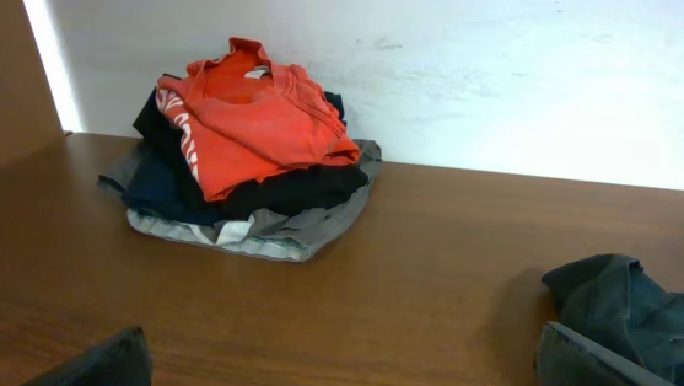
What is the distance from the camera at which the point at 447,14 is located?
53.1cm

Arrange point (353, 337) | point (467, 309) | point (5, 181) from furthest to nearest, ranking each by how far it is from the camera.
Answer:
point (5, 181)
point (467, 309)
point (353, 337)

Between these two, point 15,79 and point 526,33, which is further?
point 15,79

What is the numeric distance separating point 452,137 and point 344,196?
24.4 centimetres

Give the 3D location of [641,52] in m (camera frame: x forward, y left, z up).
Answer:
(0.513, -0.389, 0.182)

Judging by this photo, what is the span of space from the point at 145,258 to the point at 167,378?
15.5 centimetres

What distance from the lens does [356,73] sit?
1.916 feet

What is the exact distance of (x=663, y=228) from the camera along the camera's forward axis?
1.589ft

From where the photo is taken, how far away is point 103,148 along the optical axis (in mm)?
644

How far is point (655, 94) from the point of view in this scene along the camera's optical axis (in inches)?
20.93

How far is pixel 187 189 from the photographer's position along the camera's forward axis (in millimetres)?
415

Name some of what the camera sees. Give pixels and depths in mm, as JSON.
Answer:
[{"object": "red T-shirt", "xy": [259, 118], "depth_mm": 398}]

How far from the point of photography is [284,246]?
15.77 inches

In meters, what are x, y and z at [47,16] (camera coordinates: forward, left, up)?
(0.622, 0.455, 0.272)

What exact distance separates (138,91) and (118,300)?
1.396 feet

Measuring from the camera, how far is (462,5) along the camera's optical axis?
0.523 metres

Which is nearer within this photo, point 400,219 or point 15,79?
point 400,219

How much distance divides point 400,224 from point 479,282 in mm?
120
